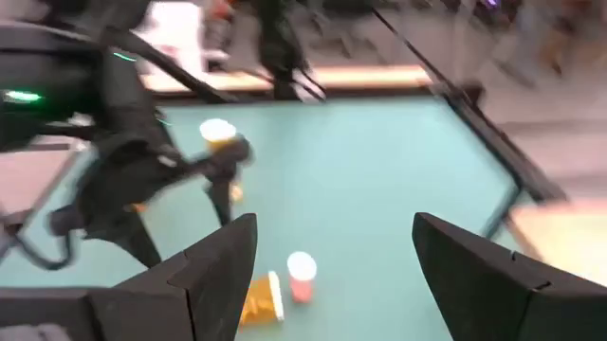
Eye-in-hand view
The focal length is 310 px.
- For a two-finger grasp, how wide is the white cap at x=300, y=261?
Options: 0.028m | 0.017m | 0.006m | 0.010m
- 0.028m
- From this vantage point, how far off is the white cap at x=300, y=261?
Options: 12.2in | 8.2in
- 12.2in
